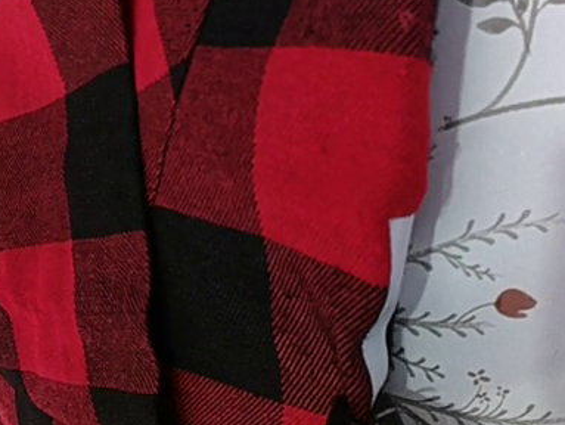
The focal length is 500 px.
Question: Could you estimate how far the spot at [468, 291] is from the camera?
Answer: roughly 8.7 centimetres

Question: What depth does the camera see the spot at [102, 340] at?
Answer: roughly 11.9 centimetres

Question: Please report the distance between the lens and the spot at [95, 104].
Answer: roughly 12.0 centimetres

Question: Am I right that the spot at [67, 42] is closer to the camera than the spot at [325, 251], or not?
Answer: nope

